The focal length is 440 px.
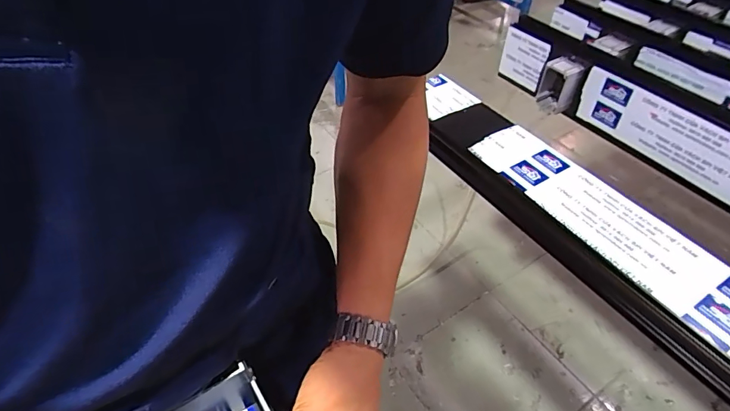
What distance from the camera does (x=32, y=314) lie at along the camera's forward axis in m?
0.219

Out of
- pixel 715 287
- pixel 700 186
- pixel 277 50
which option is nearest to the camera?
pixel 277 50

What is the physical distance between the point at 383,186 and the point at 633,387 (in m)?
1.155

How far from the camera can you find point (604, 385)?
1.208 meters

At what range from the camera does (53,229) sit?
19.4cm

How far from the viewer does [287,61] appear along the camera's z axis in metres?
0.222

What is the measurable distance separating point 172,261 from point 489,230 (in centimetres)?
146.8

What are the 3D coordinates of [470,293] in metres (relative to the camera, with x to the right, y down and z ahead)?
(0.343, 0.287, 1.439)

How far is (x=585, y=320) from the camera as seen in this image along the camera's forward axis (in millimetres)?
1288

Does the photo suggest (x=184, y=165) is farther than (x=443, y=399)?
No

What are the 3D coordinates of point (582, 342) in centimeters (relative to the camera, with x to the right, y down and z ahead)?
(62.9, 39.7, 128.4)

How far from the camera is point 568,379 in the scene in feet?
3.976

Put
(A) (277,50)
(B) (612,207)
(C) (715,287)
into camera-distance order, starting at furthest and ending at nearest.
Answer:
1. (B) (612,207)
2. (C) (715,287)
3. (A) (277,50)

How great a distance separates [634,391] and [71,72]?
1.398 metres

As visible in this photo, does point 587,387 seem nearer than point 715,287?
No

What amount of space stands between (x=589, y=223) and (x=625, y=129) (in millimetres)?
241

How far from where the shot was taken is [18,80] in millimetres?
159

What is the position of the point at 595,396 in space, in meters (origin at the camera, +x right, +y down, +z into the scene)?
(0.608, 0.503, 1.169)

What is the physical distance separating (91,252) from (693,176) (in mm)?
695

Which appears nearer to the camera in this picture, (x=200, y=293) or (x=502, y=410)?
(x=200, y=293)

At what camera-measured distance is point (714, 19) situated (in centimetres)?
80.3

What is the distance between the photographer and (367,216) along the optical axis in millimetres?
376

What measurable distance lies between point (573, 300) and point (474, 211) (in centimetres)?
45.5
